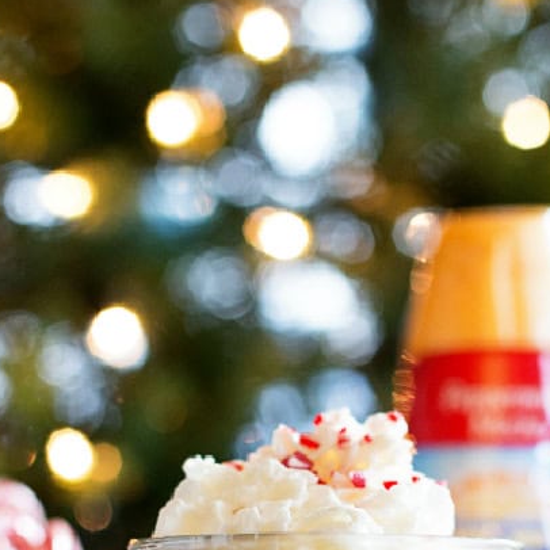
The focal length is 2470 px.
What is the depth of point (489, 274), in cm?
81.0
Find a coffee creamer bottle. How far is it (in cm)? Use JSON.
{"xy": [520, 489], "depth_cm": 80.1}
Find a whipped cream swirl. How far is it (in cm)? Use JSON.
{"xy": [314, 484], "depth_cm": 63.8}
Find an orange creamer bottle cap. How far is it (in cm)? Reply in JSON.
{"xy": [505, 304], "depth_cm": 81.0}
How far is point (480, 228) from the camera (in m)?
0.813
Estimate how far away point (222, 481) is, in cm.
64.4
